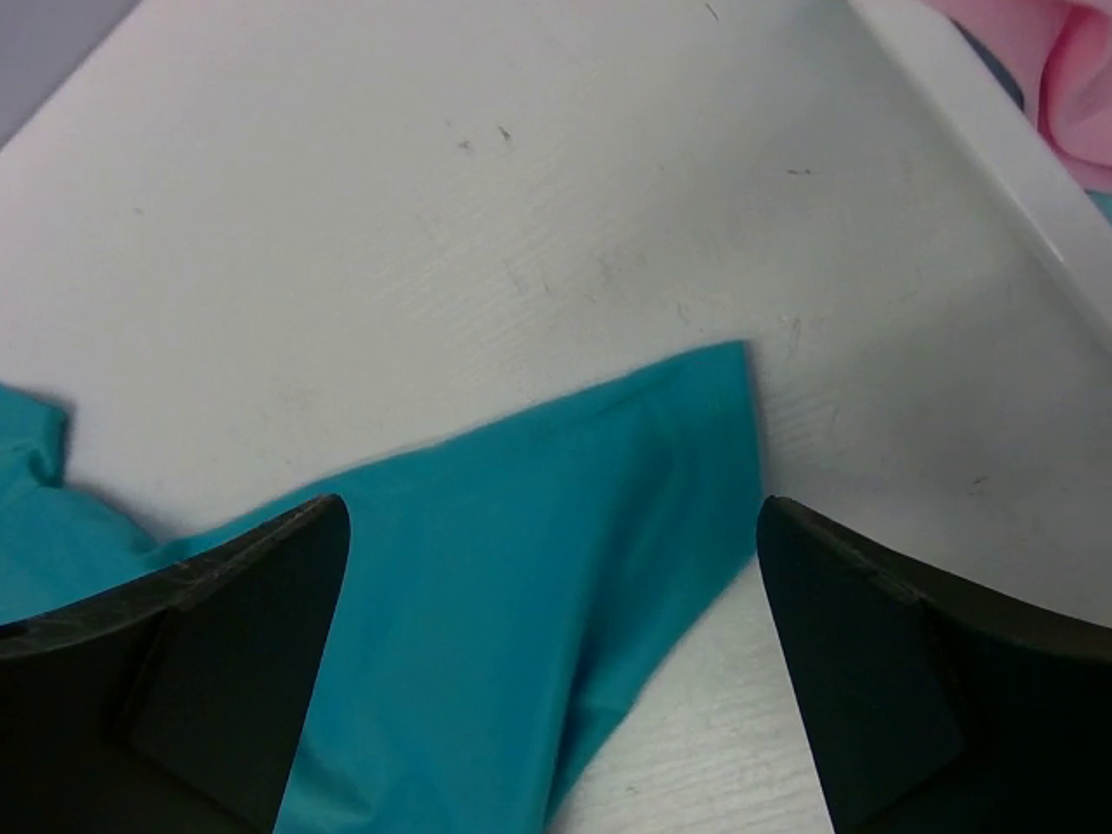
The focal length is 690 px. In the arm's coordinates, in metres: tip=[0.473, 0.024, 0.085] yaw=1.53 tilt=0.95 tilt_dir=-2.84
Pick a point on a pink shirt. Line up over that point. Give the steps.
Pink shirt: pixel (1067, 68)
Where the gripper would land: (644, 473)
Offset right in the picture ≈ 0.097 m
Offset up in the picture ≈ 0.079 m
Picture right, in the arm's axes = (cos(yaw), sin(yaw)) = (cos(1.53), sin(1.53)) = (0.041, 0.999)
Picture up, in the arm's axes = (-sin(yaw), cos(yaw)) = (-0.999, 0.041)
Move = offset right × picture right + offset up × picture up = 0.097 × (0.041, 0.999) + 0.079 × (-0.999, 0.041) = (-0.075, 0.100) m
Target = tip + move = (0.473, 0.024) + (-0.075, 0.100) = (0.398, 0.124) m
Length of the move = √((-0.075)² + 0.100²) = 0.125 m
Lined up to begin with (within 0.02 m)? 0.125 ≥ 0.02, so no
